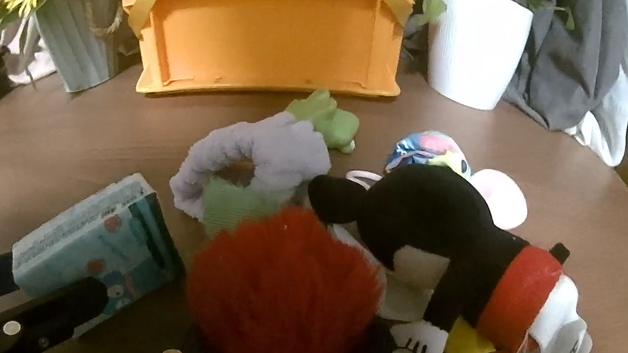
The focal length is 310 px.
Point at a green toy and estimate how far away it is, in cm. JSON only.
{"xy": [326, 119], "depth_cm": 20.3}
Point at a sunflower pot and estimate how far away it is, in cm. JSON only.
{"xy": [77, 29], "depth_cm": 28.1}
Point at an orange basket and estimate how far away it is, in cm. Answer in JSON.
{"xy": [271, 34], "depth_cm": 25.8}
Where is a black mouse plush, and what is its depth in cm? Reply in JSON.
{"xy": [431, 233], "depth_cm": 10.7}
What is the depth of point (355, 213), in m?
0.130
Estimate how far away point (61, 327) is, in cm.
8.1
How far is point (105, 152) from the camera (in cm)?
22.9
